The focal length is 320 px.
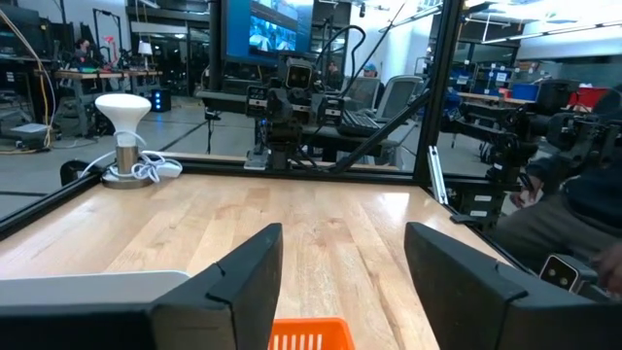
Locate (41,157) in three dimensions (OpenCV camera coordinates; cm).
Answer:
(-283.3, -22.2, 324.3)

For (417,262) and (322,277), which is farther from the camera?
(322,277)

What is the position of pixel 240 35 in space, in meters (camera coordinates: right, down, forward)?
(-0.256, -0.501, 1.100)

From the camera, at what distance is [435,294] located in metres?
0.085

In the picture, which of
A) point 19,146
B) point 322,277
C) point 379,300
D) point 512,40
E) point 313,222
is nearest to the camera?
point 379,300

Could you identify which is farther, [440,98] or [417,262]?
[440,98]

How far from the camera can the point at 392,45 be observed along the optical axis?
14.309 ft

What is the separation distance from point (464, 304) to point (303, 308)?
30.3 cm

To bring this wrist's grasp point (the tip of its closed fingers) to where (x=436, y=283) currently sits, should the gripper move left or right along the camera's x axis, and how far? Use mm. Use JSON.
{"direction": "right", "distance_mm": 23}

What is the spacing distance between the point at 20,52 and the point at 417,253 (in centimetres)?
486.3

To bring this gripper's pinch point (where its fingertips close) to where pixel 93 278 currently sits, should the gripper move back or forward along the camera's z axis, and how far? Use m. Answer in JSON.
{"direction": "forward", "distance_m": 0.118}

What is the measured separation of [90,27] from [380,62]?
4.027 meters

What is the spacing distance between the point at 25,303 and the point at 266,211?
0.369m

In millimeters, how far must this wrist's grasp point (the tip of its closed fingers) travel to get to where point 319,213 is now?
484

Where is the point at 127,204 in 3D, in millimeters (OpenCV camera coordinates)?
(-327, 46, 551)

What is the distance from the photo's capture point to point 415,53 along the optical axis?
4.217 m

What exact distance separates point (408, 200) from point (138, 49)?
17.074 ft

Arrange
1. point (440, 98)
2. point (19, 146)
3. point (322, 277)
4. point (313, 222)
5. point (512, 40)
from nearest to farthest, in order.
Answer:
point (322, 277) < point (313, 222) < point (440, 98) < point (19, 146) < point (512, 40)

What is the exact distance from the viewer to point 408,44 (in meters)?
4.243

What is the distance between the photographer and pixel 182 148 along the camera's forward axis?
3.372 metres

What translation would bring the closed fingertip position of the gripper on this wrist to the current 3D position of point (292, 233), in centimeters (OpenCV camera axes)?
(-4.5, 7.0, 39.8)

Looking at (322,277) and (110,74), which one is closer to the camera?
(322,277)

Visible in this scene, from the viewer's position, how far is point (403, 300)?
0.374 m

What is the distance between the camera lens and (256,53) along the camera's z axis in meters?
1.179

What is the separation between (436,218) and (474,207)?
0.269 m

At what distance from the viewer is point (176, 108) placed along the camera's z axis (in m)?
5.106

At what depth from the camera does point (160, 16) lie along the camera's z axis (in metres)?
4.570
